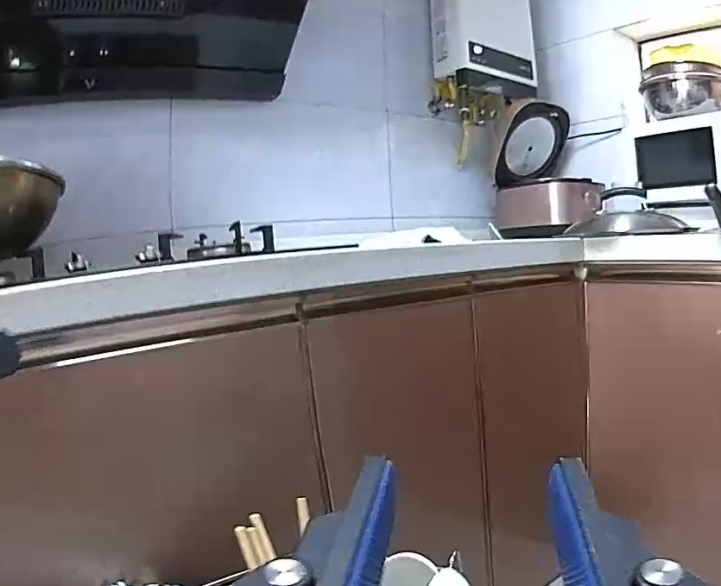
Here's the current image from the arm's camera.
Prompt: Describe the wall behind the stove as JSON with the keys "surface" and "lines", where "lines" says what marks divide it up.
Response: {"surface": "smooth pale tiles", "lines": "thin straight seams between the tiles"}

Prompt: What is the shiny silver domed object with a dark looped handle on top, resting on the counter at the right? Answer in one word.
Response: Lid

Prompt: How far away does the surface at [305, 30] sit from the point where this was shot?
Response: 49.8 inches

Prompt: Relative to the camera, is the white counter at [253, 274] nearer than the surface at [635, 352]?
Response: Yes

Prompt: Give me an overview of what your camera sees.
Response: You are in a kitchen, facing a run of brownish-red cabinets topped by a pale counter that turns a corner on the right. A gas stove sits on the counter beneath a black range hood, and a white box-shaped unit with yellow pipework hangs on the tiled wall. Your two blue-lined gripper fingers reach in from the bottom, near some pale wooden sticks.

